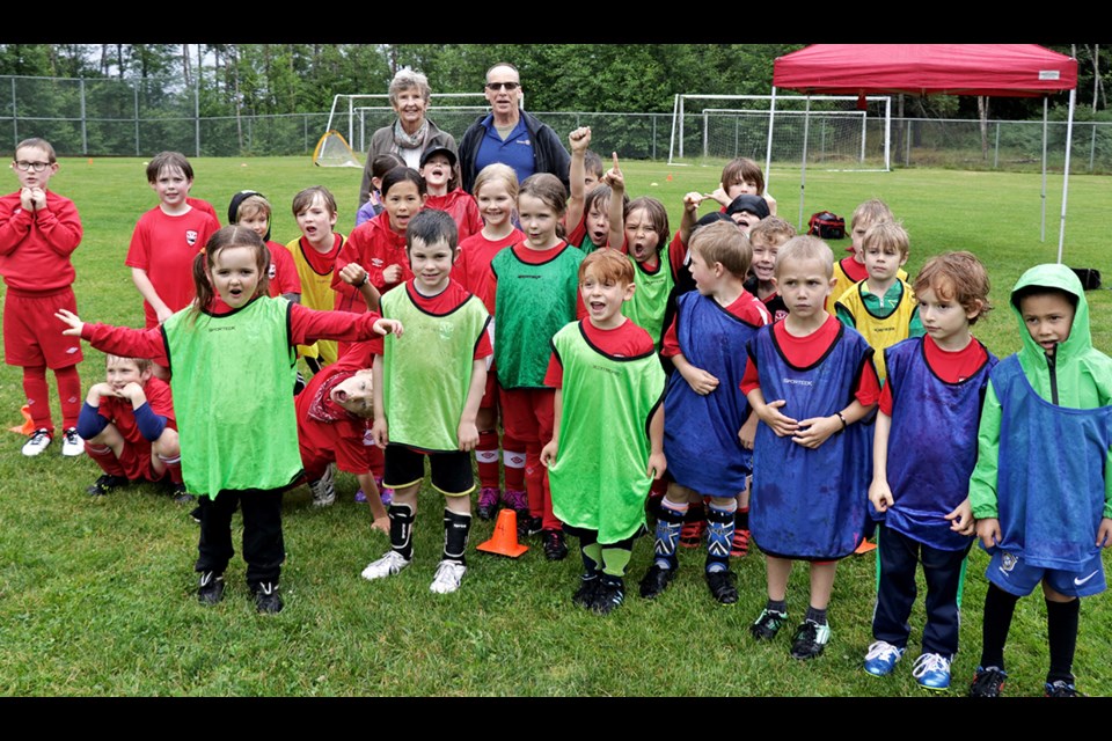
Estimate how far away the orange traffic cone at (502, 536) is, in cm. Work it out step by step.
Opposite edges: (514, 510), (487, 553)
Real size ≈ 26.8 cm
Size in the image = sqrt((514 - 487)^2 + (553 - 510)^2) = 51 px
Focal length ≈ 930 px
Depth = focal length * real size / size in the image = 930 * 26.8 / 51 = 488.7 cm
